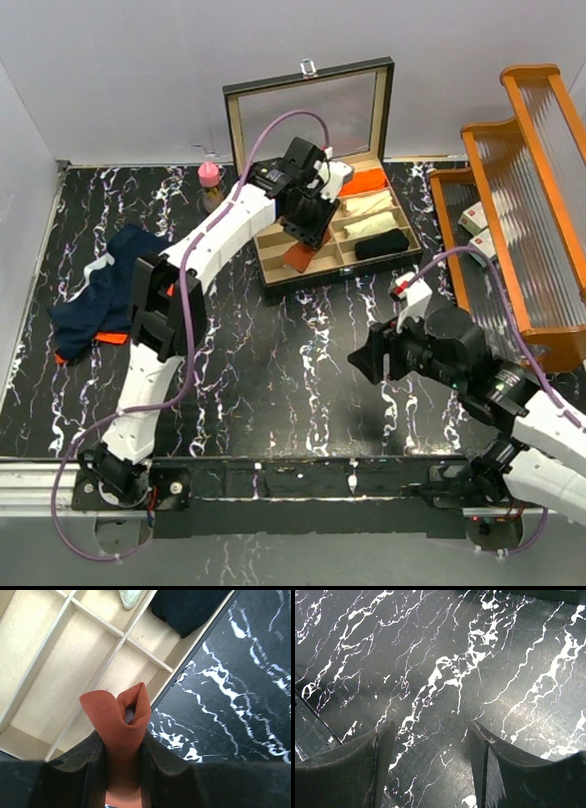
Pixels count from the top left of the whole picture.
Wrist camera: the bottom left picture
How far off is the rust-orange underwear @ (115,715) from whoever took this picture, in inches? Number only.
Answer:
4.3
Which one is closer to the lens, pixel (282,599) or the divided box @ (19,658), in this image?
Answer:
divided box @ (19,658)
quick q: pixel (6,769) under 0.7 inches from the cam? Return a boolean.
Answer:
false
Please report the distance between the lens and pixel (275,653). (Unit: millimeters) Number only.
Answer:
268
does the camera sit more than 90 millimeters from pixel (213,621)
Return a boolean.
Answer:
true
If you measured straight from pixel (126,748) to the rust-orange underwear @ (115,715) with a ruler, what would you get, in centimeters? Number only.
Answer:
1.9
